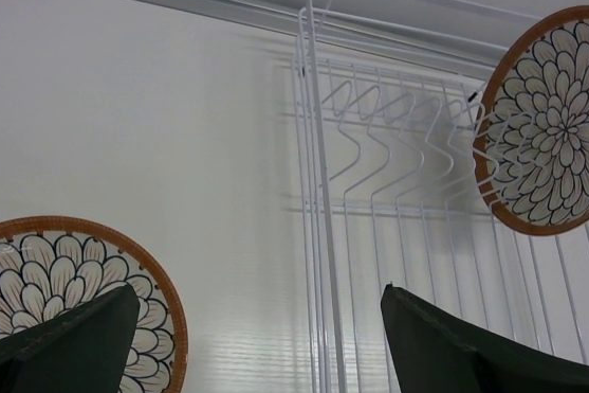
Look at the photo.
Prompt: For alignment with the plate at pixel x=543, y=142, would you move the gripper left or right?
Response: Right

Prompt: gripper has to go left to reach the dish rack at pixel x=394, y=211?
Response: No

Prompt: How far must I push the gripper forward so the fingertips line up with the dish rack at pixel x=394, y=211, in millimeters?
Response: 238mm

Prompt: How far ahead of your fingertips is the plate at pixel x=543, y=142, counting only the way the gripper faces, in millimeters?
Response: 229mm

